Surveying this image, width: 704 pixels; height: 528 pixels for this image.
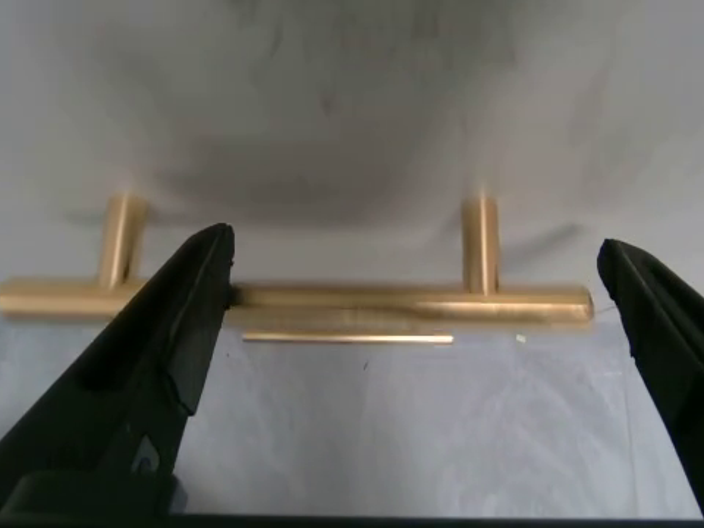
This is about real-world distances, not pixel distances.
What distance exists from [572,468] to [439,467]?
13.8 cm

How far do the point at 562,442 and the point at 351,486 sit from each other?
22.4cm

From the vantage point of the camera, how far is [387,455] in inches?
19.52

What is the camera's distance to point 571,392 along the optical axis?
501 mm

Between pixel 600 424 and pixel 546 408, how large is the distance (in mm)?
59

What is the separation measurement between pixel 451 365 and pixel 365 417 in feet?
0.347

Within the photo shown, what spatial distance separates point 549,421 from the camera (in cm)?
49.4

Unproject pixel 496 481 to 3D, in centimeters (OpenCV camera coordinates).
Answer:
(14.8, 22.4, 48.3)

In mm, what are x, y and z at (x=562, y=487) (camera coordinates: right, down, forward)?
(215, 229, 477)

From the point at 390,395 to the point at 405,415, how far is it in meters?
0.026

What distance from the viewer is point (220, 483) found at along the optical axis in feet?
1.641

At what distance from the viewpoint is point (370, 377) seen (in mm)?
517

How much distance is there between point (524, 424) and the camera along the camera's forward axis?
1.625 feet

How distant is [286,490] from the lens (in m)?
0.494

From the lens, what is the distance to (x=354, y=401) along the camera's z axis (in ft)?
1.678

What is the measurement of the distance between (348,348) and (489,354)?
0.154 meters

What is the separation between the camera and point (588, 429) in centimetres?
49.0

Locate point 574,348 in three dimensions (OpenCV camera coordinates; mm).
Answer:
(244, 93, 513)
